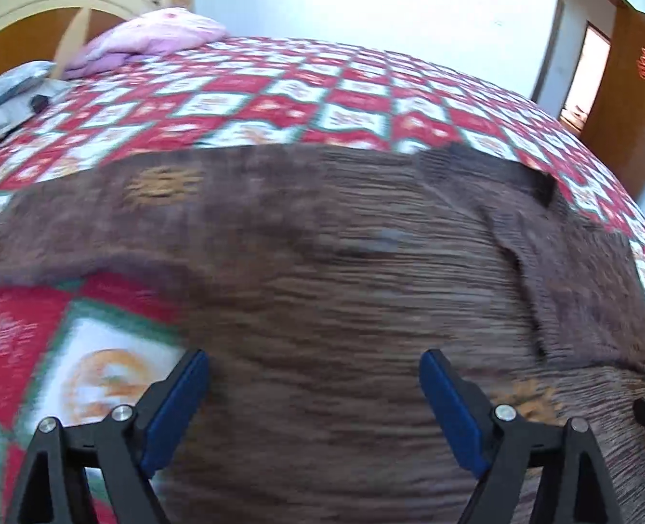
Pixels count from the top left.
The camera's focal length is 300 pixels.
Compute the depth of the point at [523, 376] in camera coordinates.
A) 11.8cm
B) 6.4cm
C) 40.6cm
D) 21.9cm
A

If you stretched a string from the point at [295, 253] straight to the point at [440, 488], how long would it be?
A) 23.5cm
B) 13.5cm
B

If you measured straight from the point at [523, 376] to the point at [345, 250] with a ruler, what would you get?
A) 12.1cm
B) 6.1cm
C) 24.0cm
A

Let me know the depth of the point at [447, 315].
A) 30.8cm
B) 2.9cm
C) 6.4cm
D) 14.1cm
D

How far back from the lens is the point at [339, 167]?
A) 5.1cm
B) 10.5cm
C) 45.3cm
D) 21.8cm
D

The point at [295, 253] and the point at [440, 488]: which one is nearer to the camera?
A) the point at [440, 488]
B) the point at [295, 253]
A

